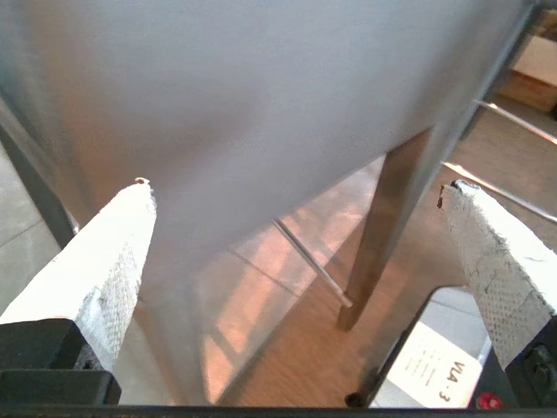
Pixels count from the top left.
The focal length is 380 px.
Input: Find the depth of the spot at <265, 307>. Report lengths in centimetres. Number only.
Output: 83.4
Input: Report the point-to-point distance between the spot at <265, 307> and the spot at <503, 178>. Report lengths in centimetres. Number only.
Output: 89.4
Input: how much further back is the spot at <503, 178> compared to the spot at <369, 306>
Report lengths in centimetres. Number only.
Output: 35.5
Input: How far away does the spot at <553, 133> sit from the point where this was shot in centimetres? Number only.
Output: 135.4
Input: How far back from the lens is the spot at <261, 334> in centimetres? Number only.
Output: 78.9
